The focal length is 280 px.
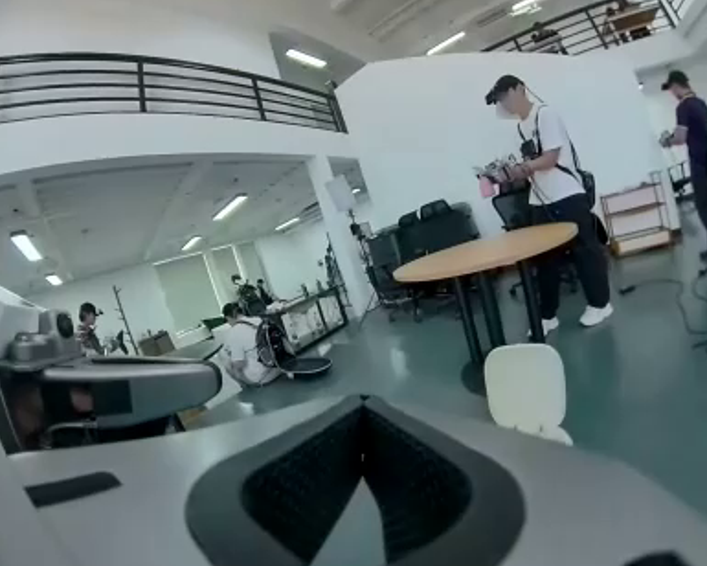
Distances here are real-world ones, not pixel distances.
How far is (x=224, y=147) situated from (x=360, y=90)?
2.363 meters

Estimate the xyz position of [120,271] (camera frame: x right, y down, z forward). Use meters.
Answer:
(-5.545, -0.227, 5.498)

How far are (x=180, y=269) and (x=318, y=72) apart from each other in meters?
5.851

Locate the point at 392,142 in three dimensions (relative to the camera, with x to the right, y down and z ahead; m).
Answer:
(0.536, -1.969, 3.587)

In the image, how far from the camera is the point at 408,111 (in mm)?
3288

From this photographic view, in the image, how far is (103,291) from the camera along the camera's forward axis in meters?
5.197

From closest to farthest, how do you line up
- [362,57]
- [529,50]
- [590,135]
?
1. [590,135]
2. [529,50]
3. [362,57]

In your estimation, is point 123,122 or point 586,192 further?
point 123,122

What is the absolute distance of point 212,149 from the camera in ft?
7.949

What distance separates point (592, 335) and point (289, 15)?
19.520ft

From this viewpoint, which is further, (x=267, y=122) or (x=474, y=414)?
(x=267, y=122)

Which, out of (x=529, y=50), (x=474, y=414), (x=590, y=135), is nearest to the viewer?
(x=474, y=414)

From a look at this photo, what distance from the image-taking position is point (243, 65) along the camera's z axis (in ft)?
9.998

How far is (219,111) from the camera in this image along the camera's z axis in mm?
2736

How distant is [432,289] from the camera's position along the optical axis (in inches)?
125.24

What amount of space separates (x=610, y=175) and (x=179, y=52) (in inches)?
197.60

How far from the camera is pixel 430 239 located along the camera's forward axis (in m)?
2.856

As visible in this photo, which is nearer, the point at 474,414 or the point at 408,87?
the point at 474,414

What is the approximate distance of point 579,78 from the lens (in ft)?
6.585

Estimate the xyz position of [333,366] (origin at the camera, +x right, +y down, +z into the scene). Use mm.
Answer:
(-175, 720, 2336)

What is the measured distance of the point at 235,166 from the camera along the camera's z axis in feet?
11.131

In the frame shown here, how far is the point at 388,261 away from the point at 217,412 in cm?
241.3

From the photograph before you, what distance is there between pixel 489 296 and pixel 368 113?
3.619 metres
